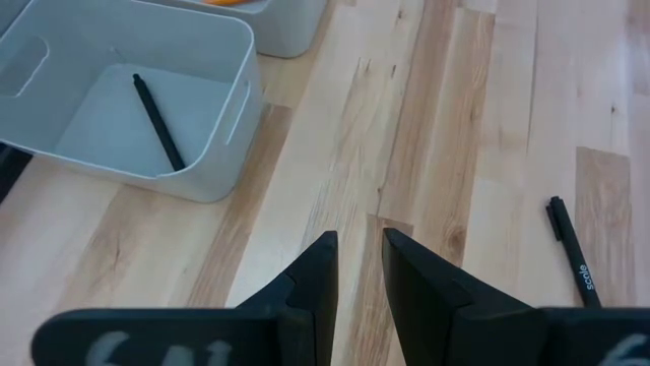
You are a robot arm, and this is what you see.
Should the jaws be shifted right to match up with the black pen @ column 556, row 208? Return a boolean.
true
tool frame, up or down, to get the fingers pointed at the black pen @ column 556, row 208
down
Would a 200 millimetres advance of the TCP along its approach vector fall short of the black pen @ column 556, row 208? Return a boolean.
false
